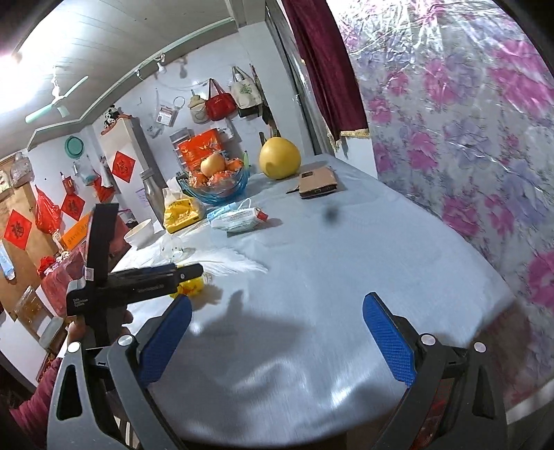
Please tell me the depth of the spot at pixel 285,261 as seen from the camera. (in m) 0.291
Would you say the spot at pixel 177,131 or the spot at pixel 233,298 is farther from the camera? spot at pixel 177,131
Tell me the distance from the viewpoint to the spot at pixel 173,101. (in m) 2.012
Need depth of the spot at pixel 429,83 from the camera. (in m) 0.259
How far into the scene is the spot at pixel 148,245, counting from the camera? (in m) 0.576
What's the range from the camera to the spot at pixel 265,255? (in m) 0.318
